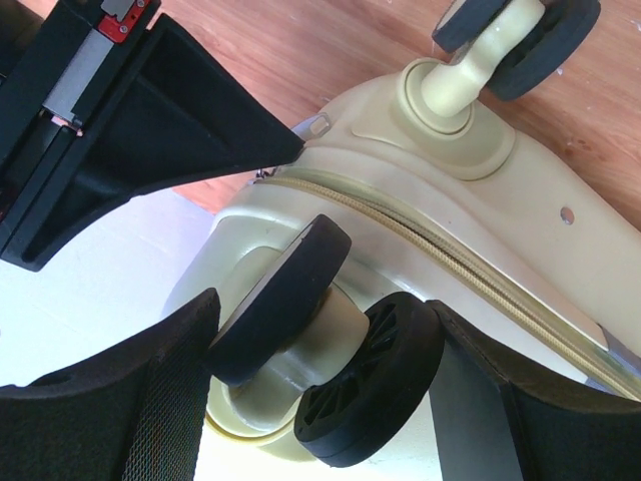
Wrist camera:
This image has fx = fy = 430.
Is point (271, 382) less than 5.9 cm out from the lens?

nope

Distance between point (339, 110) and point (100, 132) please
Roughly is fine.

11 cm

which is deeper point (306, 131) or point (150, 295)

point (150, 295)

How far is point (306, 131) to point (271, 382)? Roughly is fine.

13 cm

I'd like the distance from the camera to point (191, 90). Roughly is fine.

17 cm

Any idea how far point (191, 90) is from point (150, 295)? Roughly is fine.

49 cm

